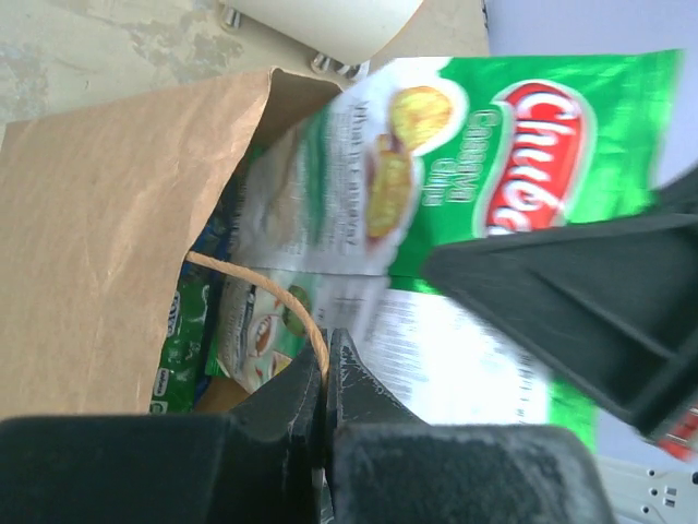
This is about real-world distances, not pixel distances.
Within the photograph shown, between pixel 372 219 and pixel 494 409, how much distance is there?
8.8cm

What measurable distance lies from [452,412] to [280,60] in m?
0.531

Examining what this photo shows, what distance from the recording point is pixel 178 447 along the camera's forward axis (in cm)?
3.2

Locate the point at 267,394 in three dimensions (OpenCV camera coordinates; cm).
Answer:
(-1.8, 2.7, 8.8)

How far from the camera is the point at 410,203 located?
167 mm

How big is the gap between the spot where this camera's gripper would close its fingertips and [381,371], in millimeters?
24

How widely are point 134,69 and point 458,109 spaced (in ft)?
1.391

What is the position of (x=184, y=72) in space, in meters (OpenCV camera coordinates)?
(-0.194, -0.220, 0.480)

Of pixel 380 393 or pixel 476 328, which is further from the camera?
pixel 476 328

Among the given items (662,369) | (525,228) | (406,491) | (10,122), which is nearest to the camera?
(406,491)

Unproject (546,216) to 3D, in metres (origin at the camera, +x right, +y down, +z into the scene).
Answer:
(0.066, -0.017, 0.144)

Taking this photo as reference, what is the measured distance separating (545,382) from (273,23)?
474 mm

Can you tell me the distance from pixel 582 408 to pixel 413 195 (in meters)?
0.097

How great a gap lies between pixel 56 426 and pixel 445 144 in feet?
0.509

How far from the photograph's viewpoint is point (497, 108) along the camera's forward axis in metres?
0.163

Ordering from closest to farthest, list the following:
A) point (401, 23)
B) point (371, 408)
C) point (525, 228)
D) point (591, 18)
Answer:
point (371, 408), point (525, 228), point (401, 23), point (591, 18)

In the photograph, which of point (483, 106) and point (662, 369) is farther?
point (483, 106)

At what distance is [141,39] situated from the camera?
45.6cm

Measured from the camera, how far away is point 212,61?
0.498m

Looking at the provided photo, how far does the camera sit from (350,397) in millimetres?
85

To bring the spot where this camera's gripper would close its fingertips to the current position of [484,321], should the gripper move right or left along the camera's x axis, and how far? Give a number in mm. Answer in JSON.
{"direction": "right", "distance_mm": 55}

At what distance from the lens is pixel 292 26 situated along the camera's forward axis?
46.1 cm

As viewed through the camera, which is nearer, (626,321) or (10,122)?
(626,321)

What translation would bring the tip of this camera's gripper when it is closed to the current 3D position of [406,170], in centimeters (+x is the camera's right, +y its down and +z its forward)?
(2.9, -6.3, 2.4)

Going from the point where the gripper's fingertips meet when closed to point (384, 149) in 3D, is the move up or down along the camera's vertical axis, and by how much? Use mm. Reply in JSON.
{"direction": "up", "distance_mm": 75}

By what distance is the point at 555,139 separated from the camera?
0.490 feet

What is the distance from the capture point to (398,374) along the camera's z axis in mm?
153
